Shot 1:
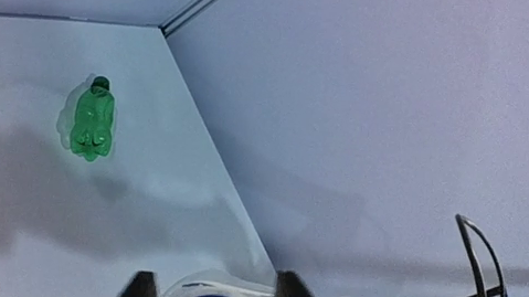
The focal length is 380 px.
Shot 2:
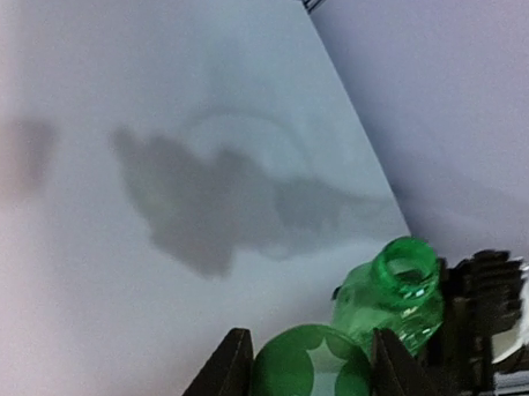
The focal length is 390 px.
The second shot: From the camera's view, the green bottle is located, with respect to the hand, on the right.
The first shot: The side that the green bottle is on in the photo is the left.
